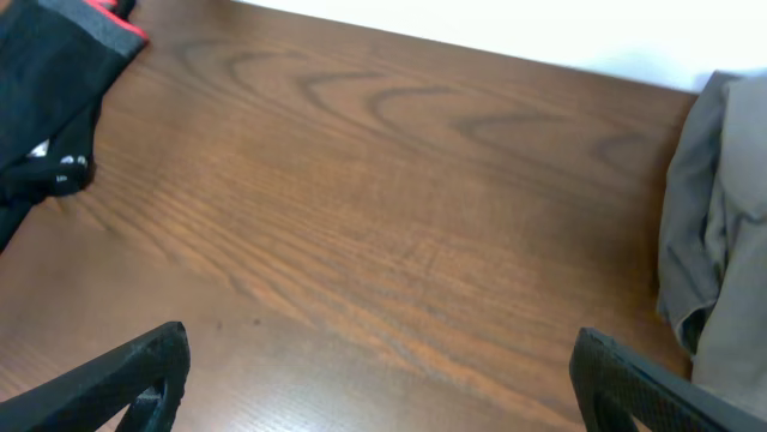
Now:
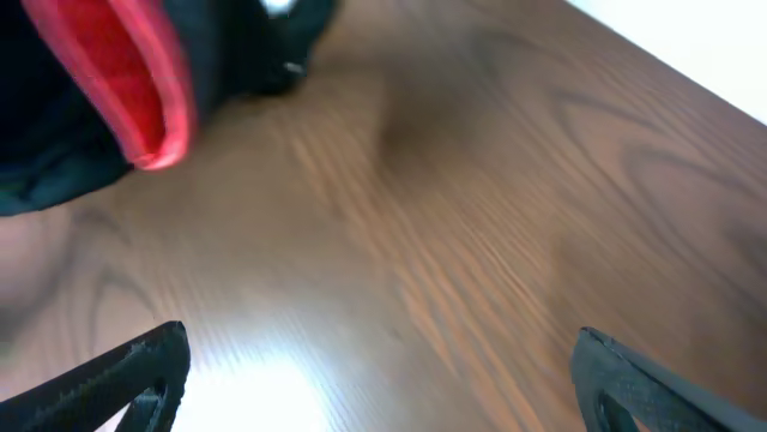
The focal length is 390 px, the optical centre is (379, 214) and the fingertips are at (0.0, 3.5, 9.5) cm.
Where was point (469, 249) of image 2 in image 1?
[285, 229]
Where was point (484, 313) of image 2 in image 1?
[317, 270]
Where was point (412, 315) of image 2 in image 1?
[262, 300]
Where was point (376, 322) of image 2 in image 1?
[238, 322]
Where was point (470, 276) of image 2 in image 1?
[294, 248]
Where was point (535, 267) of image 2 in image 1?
[343, 219]
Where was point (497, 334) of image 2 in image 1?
[332, 279]
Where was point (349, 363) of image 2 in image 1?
[232, 364]
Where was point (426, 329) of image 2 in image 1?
[278, 305]
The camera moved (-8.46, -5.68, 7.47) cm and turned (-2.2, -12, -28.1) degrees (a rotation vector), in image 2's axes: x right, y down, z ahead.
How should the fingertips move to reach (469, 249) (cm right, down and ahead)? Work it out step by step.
Same point in image 1: (285, 229)
Lens distortion: small
Without the rotation = (285, 229) rotated by (2.2, 12, 28.1) degrees = (373, 189)
Shift in x = 373 - 469 = -96 px
Pixels from centre = 373 - 379 = -6 px
Depth = (focal length * move right - pixels from centre * move ahead) / shift = (390 * (-8.46) - (-6) * 7.47) / (-96) = (-3299.4 - (-44.82)) / (-96) = -3254.58 / (-96) = 33.9 cm
Right of the camera = (x - centre x) * depth / focal length = (469 - 379) * 33.9 / 390 = 7.8 cm
Down from the camera = (y - centre y) * depth / focal length = (249 - 214) * 33.9 / 390 = 3.0 cm
Offset = (right, down, depth) - fingertips = (7.8, 3.0, 33.9) - (0.0, 3.5, 9.5) = (7.8, -0.5, 24.4) cm
Between the fingers? no
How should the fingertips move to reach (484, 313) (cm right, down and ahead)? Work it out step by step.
Same point in image 1: (317, 270)
Lens distortion: small
Without the rotation = (317, 270) rotated by (2.2, 12, 28.1) degrees = (381, 239)
Shift in x = 381 - 484 = -103 px
Pixels from centre = 381 - 379 = 2 px
Depth = (focal length * move right - pixels from centre * move ahead) / shift = (390 * (-8.46) - 2 * 7.47) / (-103) = (-3299.4 - 14.94) / (-103) = -3314.34 / (-103) = 32.2 cm
Right of the camera = (x - centre x) * depth / focal length = (484 - 379) * 32.2 / 390 = 8.7 cm
Down from the camera = (y - centre y) * depth / focal length = (313 - 214) * 32.2 / 390 = 8.2 cm
Offset = (right, down, depth) - fingertips = (8.7, 8.2, 32.2) - (0.0, 3.5, 9.5) = (8.7, 4.7, 22.7) cm
Between the fingers? no
